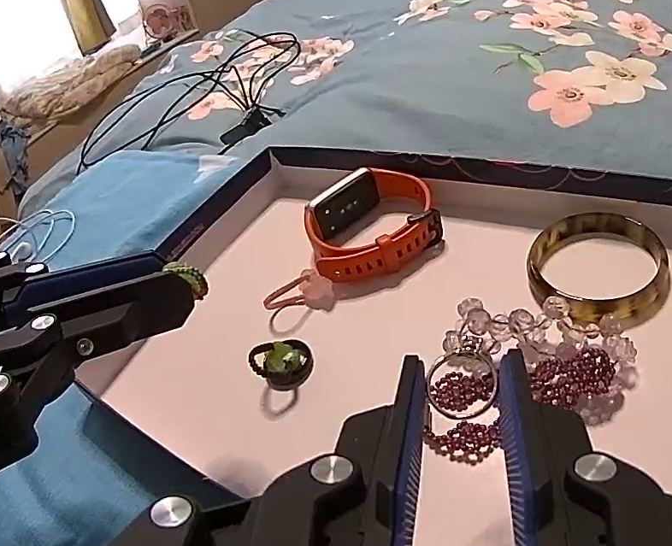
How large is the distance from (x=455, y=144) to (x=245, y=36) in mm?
802

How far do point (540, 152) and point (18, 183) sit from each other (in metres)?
2.038

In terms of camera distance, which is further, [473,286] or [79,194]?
[79,194]

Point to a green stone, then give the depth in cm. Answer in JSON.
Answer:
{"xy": [282, 363], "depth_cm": 21.8}

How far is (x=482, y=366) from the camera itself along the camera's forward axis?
0.187 m

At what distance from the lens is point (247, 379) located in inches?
8.98

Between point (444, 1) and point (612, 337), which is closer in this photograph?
point (612, 337)

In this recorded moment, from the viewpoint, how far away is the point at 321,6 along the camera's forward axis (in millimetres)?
1084

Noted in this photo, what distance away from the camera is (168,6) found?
2.279 metres

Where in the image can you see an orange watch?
(370, 227)

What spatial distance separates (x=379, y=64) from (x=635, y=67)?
0.941 ft

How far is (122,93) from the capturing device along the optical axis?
207.3cm

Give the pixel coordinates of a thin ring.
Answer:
(460,377)

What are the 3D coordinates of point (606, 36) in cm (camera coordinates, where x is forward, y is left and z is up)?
(50.5, -30.3, 27.7)

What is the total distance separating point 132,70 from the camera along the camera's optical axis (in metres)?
2.085

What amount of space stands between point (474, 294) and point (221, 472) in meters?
0.130

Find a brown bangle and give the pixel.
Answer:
(597, 261)

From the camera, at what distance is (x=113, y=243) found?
14.24 inches

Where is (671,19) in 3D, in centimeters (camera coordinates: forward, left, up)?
(56.9, -46.0, 36.6)

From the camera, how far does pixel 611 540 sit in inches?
2.32

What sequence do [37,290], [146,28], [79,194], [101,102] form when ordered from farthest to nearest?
[146,28] → [101,102] → [79,194] → [37,290]
